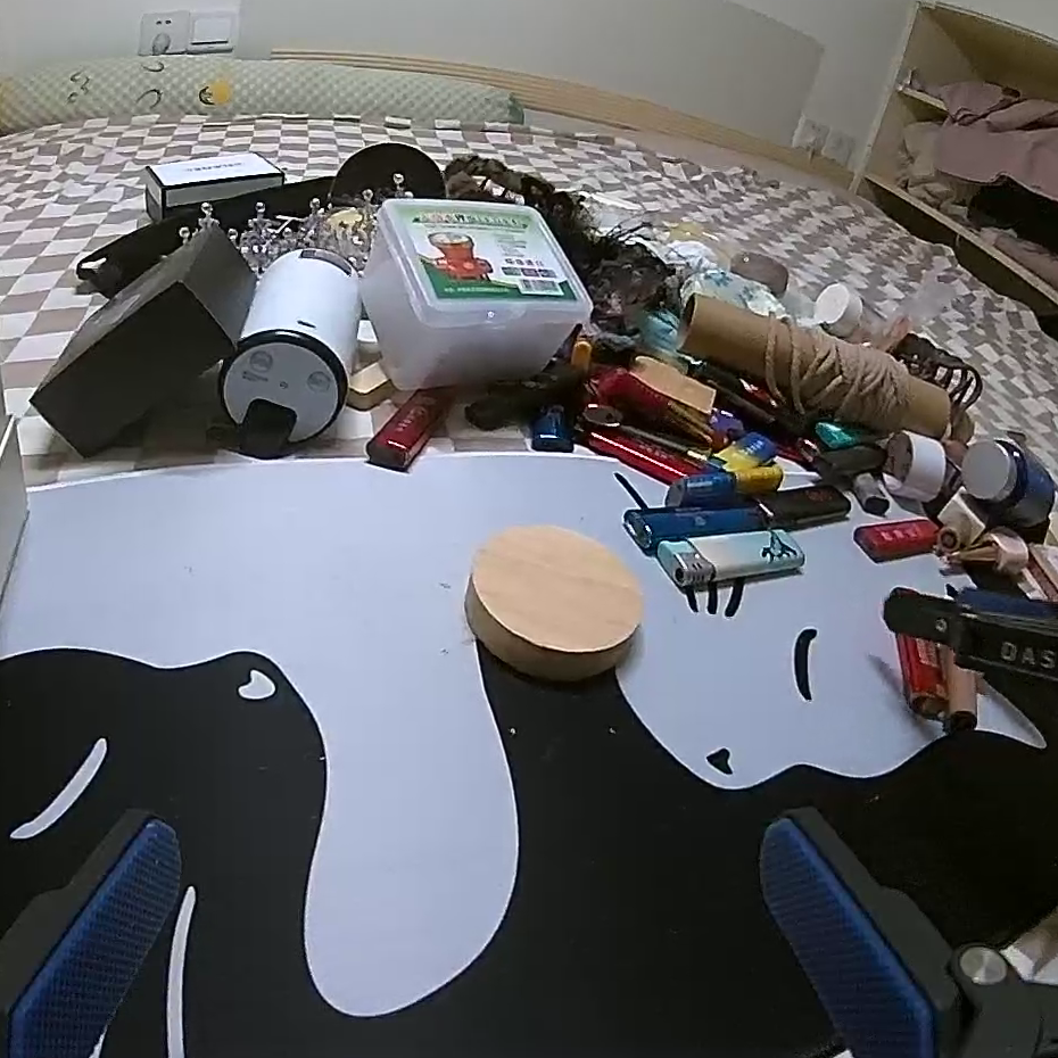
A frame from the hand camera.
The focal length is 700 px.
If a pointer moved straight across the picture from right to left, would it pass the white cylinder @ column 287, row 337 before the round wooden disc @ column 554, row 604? No
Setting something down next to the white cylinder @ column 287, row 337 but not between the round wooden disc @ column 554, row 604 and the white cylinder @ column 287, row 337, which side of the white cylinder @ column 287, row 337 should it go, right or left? Left
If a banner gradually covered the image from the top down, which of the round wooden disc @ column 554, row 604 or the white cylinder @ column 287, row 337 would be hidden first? The white cylinder
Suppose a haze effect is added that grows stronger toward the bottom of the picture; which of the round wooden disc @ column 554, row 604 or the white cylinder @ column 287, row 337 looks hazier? The round wooden disc
